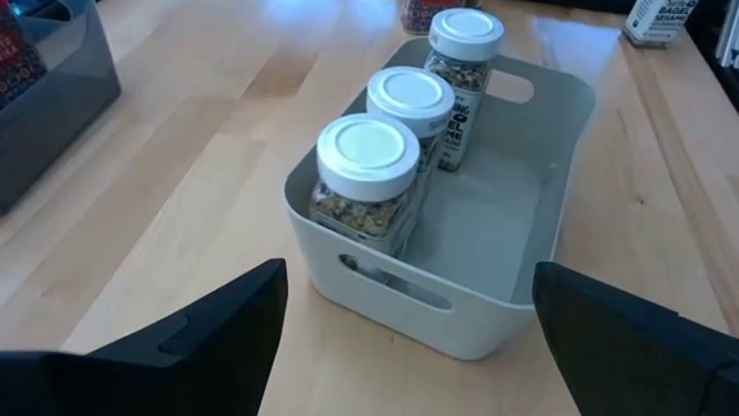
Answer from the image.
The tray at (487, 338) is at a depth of 20 centimetres.
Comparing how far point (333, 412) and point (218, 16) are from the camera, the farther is point (218, 16).
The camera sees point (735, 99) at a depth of 43 centimetres.
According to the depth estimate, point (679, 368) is 6 centimetres from the camera.
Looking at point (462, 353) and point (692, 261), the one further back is point (692, 261).
